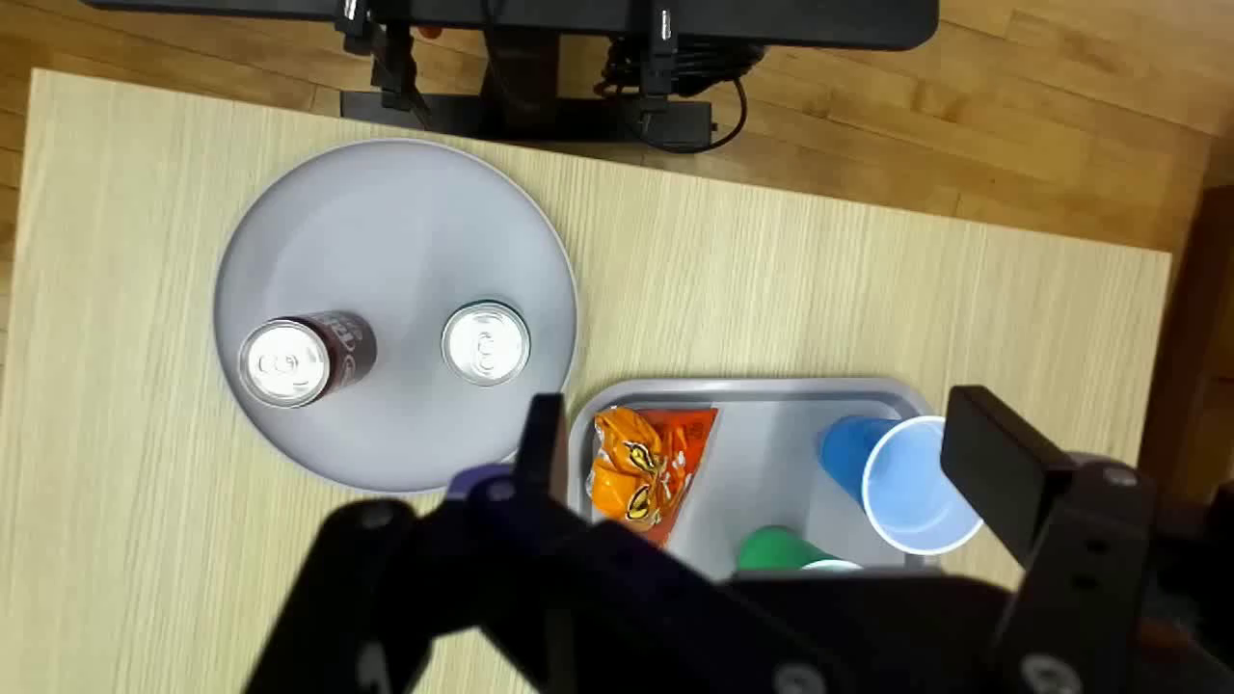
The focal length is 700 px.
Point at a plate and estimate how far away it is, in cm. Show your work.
Pixel: (391, 234)
Edges: (284, 453), (502, 174)
Size in pixels = √((502 - 284)² + (453 - 174)²) = 354 px
True size ≈ 26.4 cm
Depth = focal length × true size / size in pixels = 700 × 26.4 / 354 = 52.2 cm
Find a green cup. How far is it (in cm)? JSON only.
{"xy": [777, 550], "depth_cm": 52.8}
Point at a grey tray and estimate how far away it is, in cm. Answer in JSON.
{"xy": [760, 485], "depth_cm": 57.6}
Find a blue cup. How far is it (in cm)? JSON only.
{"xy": [910, 478], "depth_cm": 54.5}
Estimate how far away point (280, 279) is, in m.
0.520
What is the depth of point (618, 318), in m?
0.557
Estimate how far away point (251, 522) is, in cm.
53.4
